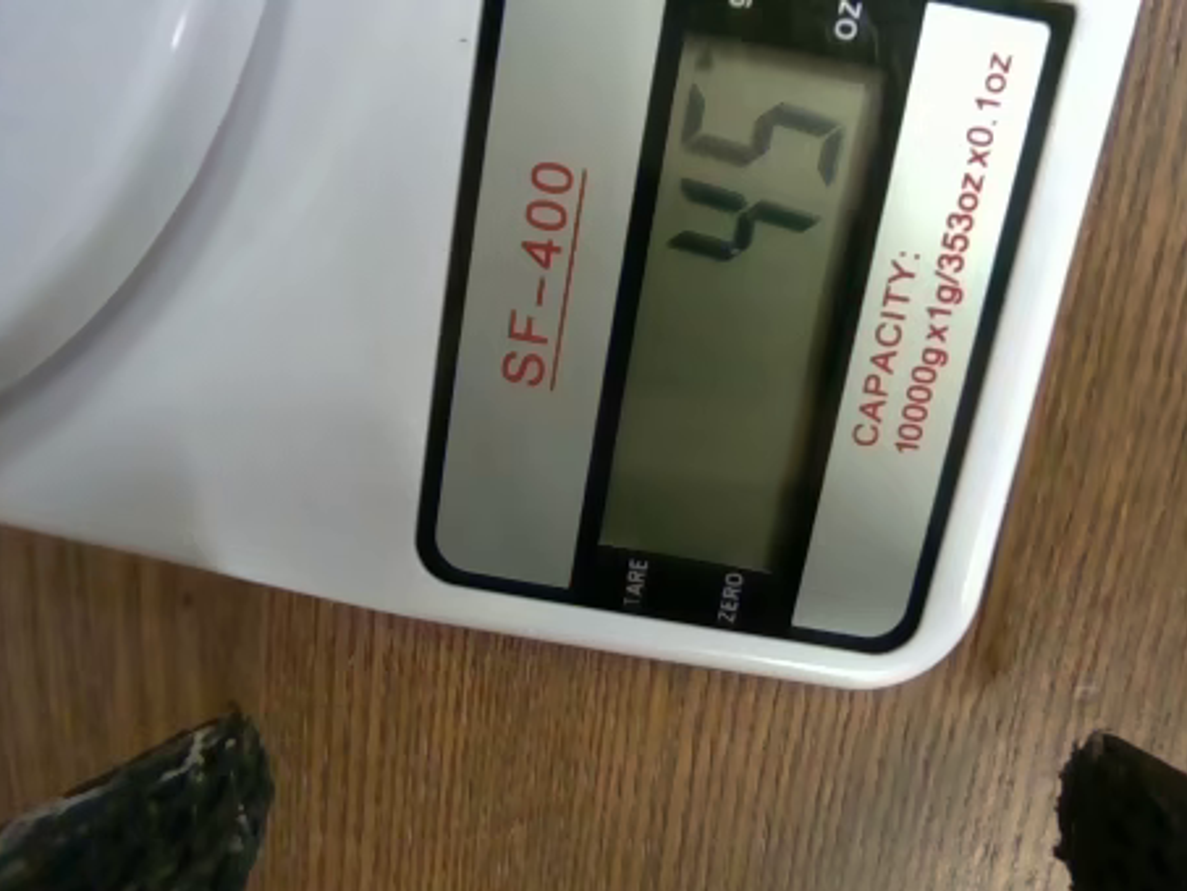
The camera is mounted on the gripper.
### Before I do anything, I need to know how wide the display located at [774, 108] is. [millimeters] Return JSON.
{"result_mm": 20}

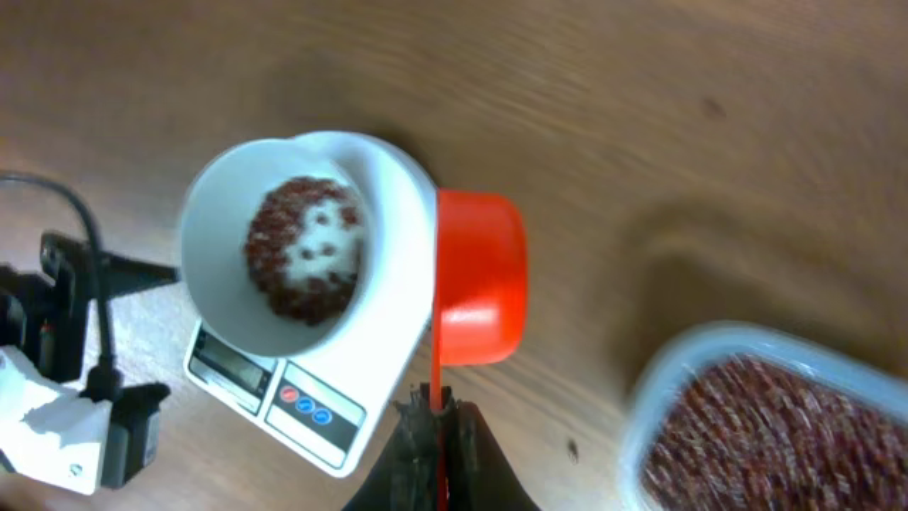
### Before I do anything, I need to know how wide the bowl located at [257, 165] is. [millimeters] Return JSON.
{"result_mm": 112}

